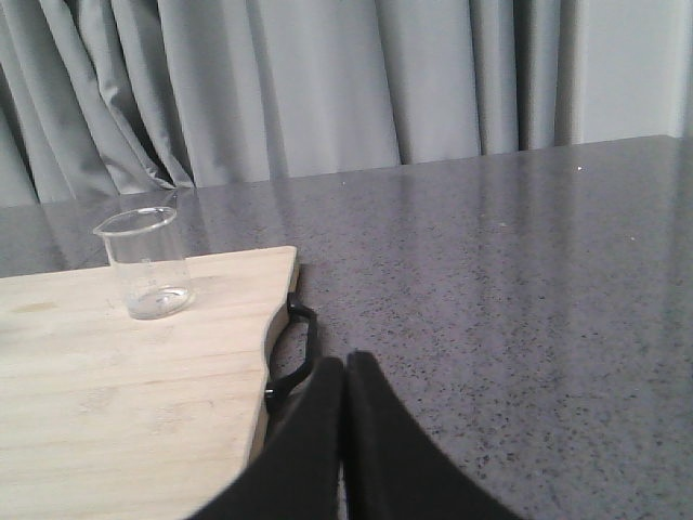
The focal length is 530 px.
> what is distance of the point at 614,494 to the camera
Somewhere near 8.0 in.
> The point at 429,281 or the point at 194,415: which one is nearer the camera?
Closer: the point at 194,415
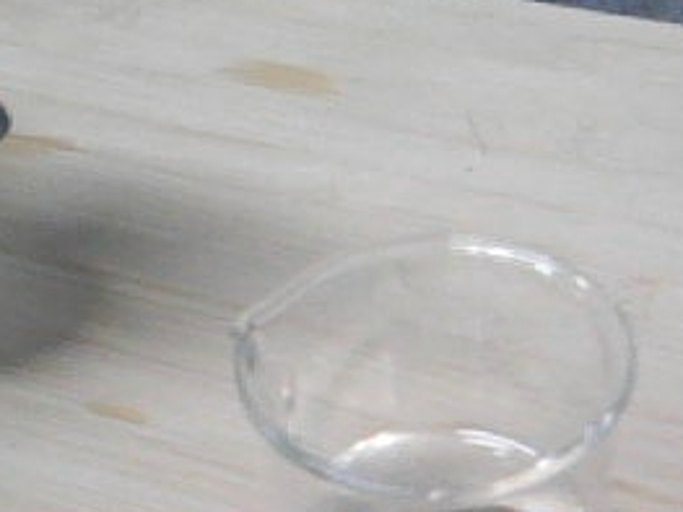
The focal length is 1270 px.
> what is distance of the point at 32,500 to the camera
Somewhere near 9.0 in.
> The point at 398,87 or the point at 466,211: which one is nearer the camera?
Closer: the point at 466,211
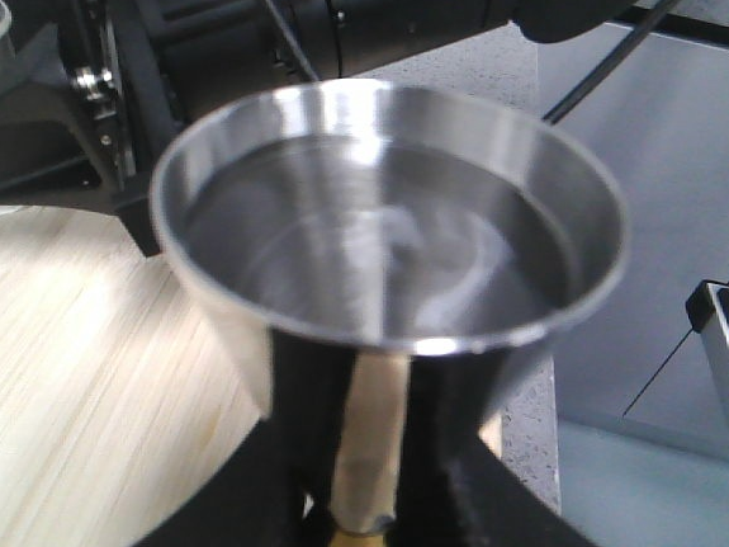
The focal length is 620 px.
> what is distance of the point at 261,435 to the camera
Somewhere near 3.6 in.
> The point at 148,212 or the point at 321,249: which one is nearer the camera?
Closer: the point at 321,249
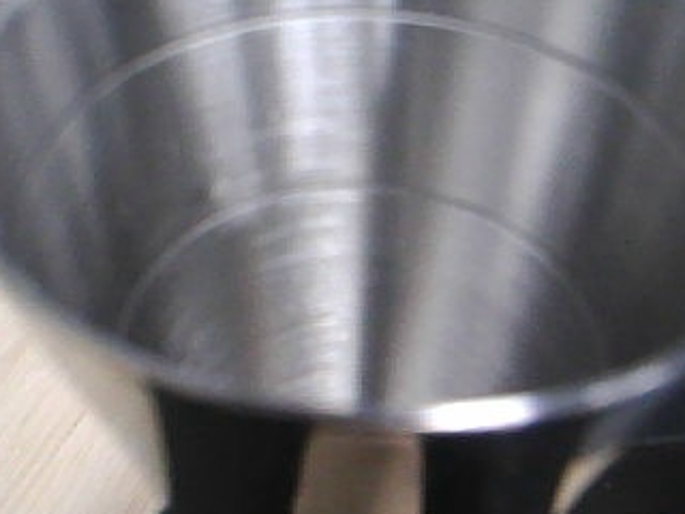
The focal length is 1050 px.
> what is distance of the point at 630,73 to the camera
Somewhere near 3.6 in.
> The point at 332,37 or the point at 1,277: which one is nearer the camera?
Closer: the point at 1,277
